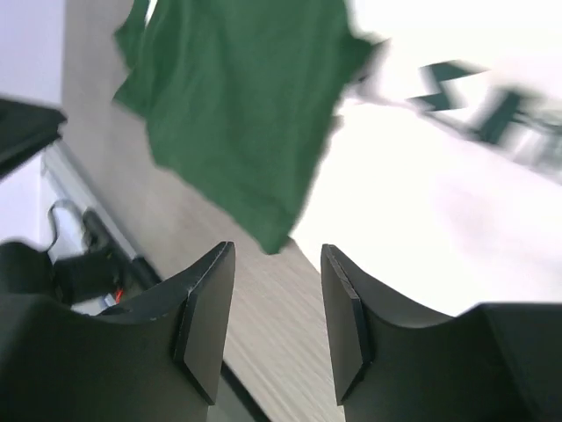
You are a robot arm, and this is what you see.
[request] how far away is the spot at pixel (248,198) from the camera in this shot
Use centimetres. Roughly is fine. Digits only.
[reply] 26
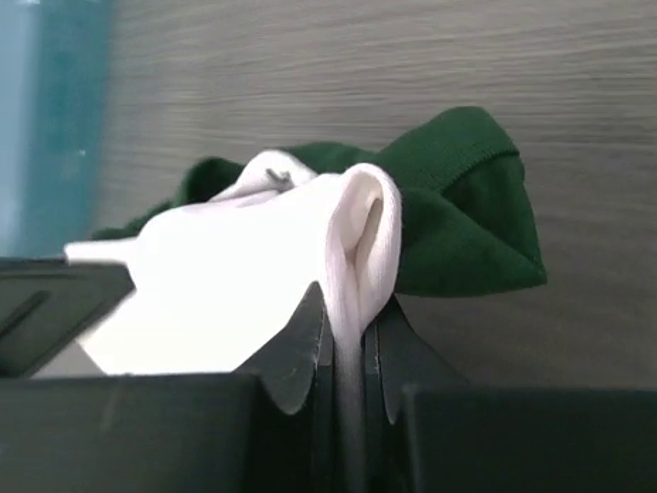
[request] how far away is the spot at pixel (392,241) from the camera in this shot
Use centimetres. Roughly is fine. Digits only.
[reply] 11
